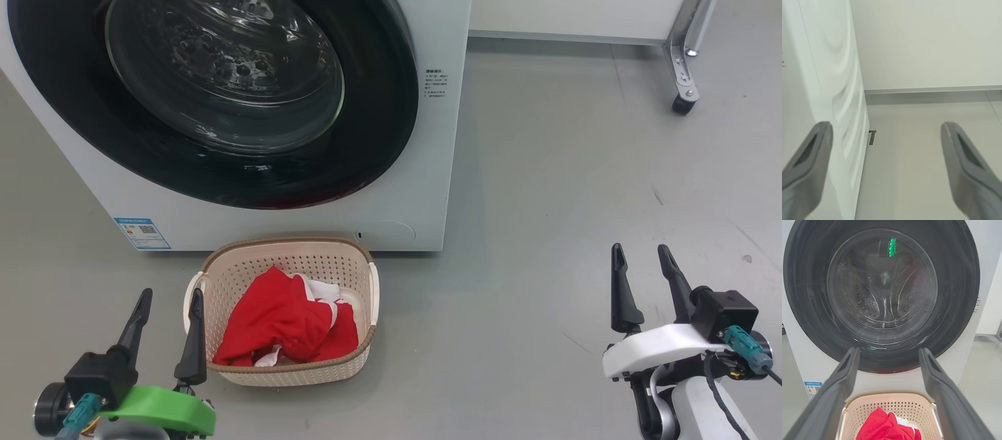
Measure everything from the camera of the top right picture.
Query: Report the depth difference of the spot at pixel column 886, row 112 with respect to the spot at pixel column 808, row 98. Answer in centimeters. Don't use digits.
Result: sixty-five centimetres
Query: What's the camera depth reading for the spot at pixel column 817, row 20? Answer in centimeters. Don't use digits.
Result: forty-five centimetres
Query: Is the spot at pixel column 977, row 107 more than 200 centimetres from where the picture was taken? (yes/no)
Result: no
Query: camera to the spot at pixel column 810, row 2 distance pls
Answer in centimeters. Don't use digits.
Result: forty-two centimetres
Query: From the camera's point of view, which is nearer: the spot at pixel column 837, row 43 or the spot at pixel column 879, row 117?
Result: the spot at pixel column 837, row 43
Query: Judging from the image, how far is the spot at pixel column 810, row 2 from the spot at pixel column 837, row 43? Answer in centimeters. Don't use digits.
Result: fifteen centimetres
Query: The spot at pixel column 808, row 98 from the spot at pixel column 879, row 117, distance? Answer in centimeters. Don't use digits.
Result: sixty-two centimetres
